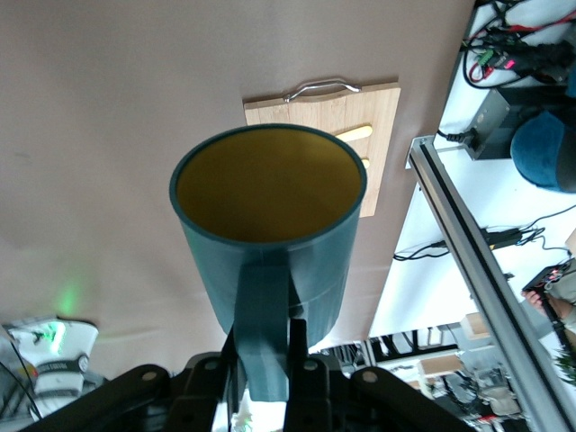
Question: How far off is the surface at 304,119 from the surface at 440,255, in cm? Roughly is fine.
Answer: I'd say 70 centimeters.

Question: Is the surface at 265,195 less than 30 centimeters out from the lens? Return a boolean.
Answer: True

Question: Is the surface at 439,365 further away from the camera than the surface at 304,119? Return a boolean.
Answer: True

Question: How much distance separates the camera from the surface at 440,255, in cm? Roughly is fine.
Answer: I'd say 103 centimeters.

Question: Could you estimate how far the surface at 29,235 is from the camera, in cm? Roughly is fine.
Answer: Estimated at 70 centimeters.

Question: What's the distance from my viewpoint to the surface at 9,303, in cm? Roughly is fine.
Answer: Close to 90 centimeters.

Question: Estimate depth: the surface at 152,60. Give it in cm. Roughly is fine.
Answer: It's roughly 45 centimeters from the lens.

